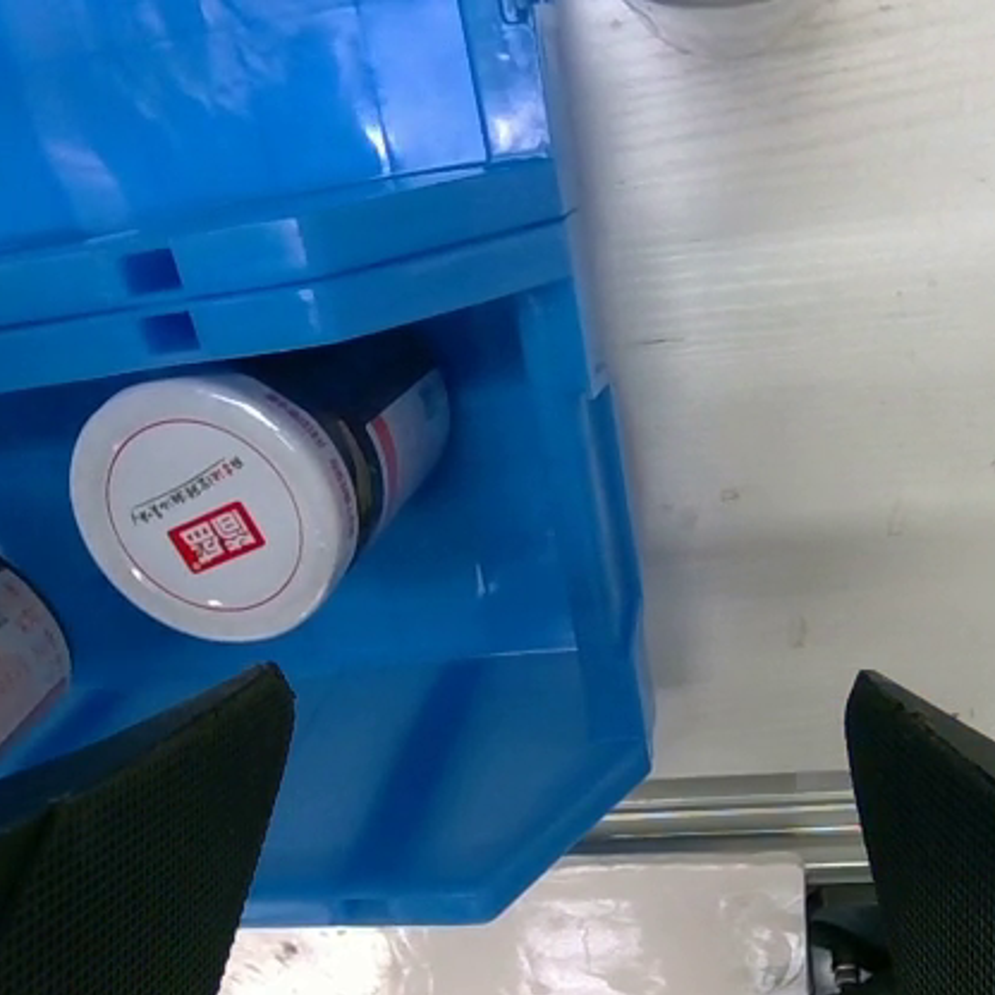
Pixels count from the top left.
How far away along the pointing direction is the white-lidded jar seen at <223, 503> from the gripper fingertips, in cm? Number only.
5.7

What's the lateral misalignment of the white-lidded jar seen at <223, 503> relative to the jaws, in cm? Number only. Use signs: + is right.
-7.5

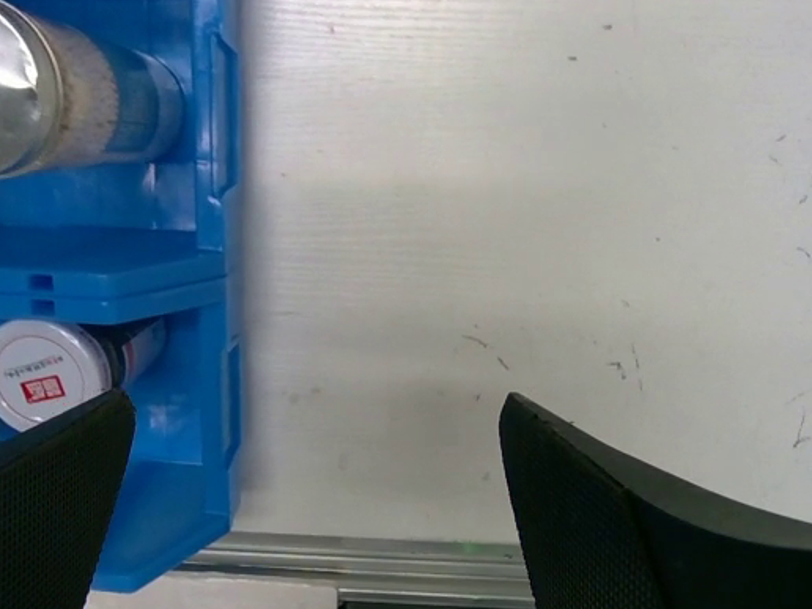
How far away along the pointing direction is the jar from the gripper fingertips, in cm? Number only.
8.6

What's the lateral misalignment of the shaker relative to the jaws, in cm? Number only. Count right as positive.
-10.0

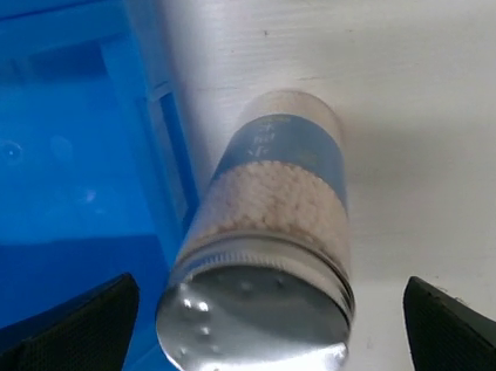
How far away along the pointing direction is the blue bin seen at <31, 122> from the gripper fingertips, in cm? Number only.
12.8

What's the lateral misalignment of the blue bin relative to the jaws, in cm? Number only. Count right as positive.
-14.0

